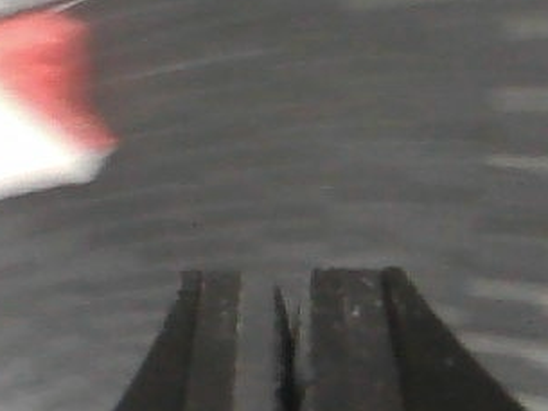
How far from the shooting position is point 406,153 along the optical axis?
0.188 meters

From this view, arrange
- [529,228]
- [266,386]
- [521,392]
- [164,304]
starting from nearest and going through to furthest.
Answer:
[266,386] < [529,228] < [521,392] < [164,304]

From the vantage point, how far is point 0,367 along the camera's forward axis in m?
0.298

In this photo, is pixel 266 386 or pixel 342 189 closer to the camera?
pixel 266 386

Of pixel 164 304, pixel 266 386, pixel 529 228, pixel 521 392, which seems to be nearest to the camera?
pixel 266 386

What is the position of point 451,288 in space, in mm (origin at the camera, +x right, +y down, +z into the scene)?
(40, 18, 202)

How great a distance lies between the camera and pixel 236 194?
0.703 feet

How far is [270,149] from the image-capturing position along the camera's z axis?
20.2 cm

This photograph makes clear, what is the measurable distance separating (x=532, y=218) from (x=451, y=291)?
2.8 centimetres

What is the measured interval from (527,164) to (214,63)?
0.230 ft

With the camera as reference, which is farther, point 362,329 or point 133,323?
point 133,323

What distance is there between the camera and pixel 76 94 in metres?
0.218

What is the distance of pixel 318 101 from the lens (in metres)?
0.189

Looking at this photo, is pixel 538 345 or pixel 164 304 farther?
pixel 164 304

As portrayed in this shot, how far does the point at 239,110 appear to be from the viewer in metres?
0.200

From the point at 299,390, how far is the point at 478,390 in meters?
0.017

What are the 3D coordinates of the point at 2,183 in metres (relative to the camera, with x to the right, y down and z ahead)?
(-0.074, -0.006, 0.248)

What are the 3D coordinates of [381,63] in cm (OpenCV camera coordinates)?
(2.2, -2.9, 17.8)

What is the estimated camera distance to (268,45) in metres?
0.187

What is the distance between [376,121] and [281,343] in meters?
0.098

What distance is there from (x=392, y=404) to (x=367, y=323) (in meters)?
0.014

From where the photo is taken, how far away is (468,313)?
204 mm

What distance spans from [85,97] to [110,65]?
0.044 ft
